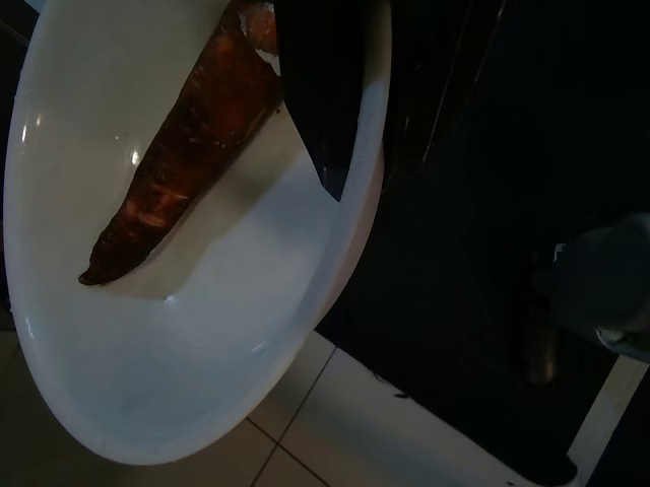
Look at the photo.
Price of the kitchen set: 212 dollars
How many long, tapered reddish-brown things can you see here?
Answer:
Just one
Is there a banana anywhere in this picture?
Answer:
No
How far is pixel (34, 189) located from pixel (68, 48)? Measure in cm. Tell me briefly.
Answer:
5.5 cm or so.
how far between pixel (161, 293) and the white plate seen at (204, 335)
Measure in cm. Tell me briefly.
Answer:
About 3.1 cm.
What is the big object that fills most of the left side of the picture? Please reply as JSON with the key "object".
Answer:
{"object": "white rounded dish"}
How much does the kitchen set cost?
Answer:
212 dollars
